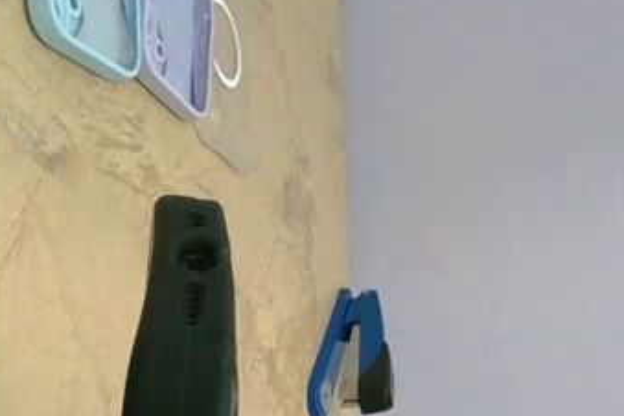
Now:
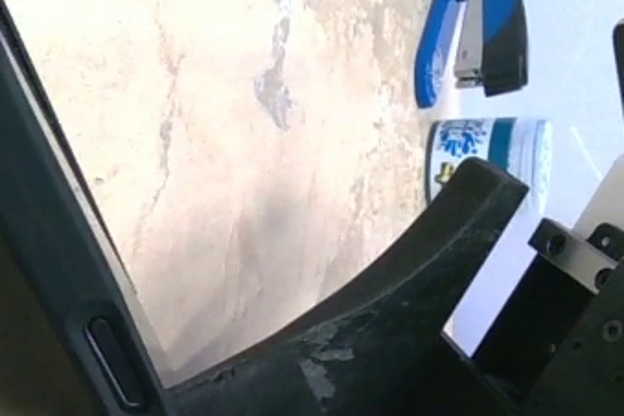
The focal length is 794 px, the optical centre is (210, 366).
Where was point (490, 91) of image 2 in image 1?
[365, 410]
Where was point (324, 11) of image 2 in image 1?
hidden
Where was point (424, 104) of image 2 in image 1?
out of view
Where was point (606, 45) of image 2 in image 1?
[464, 376]
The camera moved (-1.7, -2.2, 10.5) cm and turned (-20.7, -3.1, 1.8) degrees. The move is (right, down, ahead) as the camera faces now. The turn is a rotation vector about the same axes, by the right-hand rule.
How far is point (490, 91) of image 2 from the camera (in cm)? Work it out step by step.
In image 1: (365, 410)
Lens distortion: small
Corrected for the turn = (365, 410) rotated by (20.7, 3.1, -1.8) degrees = (416, 108)
Shift in x = 416 - 490 = -74 px
Pixels from centre = 416 - 210 = 206 px
Depth = (focal length · move right - pixels from centre · move ahead) / shift = (794 · (-1.7) - 206 · 10.5) / (-74) = (-1349.8 - 2163) / (-74) = -3512.8 / (-74) = 47.5 cm
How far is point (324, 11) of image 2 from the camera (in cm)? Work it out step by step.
In image 1: hidden, so can't triangulate
Depth by eye ≈ 33.4 cm
